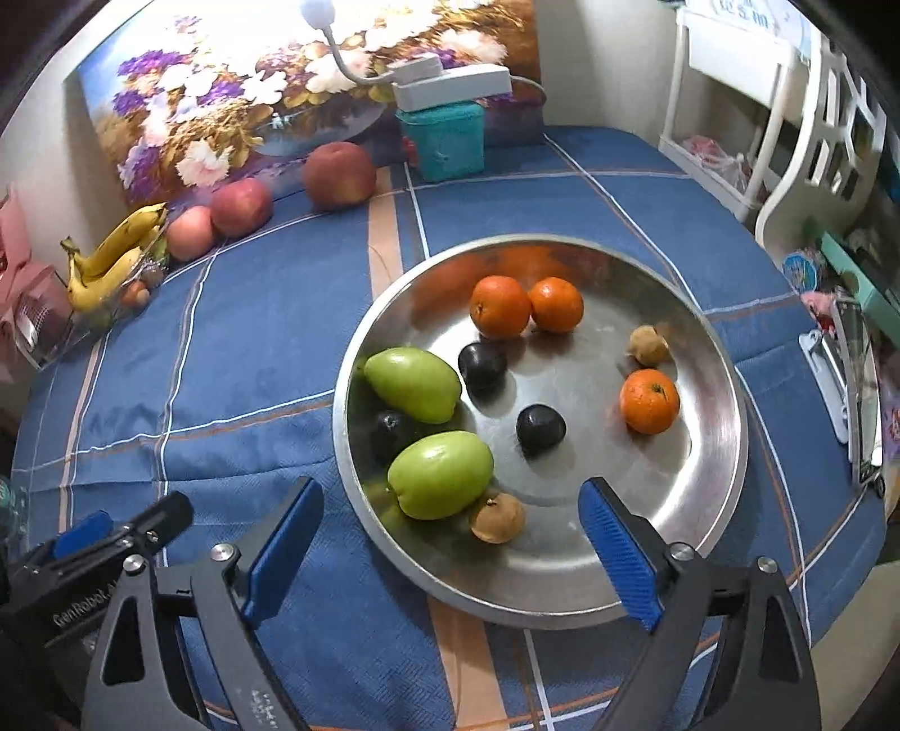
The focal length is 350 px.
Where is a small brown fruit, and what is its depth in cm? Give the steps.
Location: (498, 516)
Edges: (469, 525), (525, 512)
Apparent size = √((525 − 469)² + (525 − 512)²) = 57 px
Real size ≈ 2.6 cm
Distance = focal length × real size / apparent size = 350 × 2.6 / 57 = 16.0 cm
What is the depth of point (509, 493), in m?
0.175
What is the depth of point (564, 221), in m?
0.272
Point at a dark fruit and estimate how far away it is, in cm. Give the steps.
Location: (539, 425)
Edges: (517, 436), (563, 419)
Apparent size = √((563 − 517)² + (436 − 419)²) = 49 px
Real size ≈ 2.6 cm
Distance = focal length × real size / apparent size = 350 × 2.6 / 49 = 18.6 cm
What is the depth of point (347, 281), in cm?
25.3
